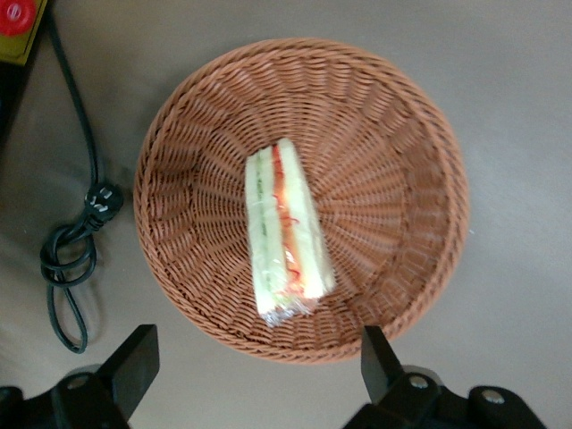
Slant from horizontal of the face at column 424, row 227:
59°
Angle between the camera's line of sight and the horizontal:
74°
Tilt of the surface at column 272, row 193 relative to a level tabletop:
47°
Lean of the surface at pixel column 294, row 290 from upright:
63°
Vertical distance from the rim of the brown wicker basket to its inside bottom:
0.041 meters
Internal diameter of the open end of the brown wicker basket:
0.272 meters
